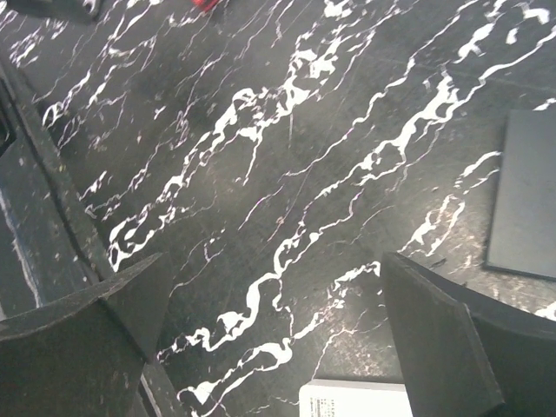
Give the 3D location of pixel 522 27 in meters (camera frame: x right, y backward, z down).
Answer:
(0.171, -0.261, -0.127)

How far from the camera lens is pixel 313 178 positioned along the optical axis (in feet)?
0.994

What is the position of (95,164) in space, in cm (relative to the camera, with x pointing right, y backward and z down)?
(-19.9, -41.1, -4.8)

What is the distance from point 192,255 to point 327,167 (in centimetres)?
14.2

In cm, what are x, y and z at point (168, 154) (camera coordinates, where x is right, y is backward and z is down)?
(-10.8, -37.0, -5.3)

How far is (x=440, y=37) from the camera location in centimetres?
28.4

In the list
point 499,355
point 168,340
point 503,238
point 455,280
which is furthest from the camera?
point 168,340

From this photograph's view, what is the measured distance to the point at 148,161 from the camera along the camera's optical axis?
379 millimetres

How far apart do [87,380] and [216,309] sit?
230 mm

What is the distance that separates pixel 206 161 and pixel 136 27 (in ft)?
0.667

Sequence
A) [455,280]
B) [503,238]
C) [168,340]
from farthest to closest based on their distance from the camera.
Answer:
[168,340], [455,280], [503,238]

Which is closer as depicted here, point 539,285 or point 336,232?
point 539,285

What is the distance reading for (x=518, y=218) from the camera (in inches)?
8.53

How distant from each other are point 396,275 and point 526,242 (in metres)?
0.135

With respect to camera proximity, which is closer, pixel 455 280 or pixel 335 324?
pixel 455 280

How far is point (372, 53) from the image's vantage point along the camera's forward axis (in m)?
0.304

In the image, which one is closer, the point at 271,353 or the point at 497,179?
the point at 497,179

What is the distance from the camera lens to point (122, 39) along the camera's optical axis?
0.434 meters

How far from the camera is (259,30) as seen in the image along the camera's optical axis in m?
0.355

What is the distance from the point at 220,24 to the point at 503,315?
380 millimetres

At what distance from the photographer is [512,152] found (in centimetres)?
22.5

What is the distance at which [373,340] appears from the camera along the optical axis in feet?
0.852

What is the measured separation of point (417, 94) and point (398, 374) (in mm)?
201
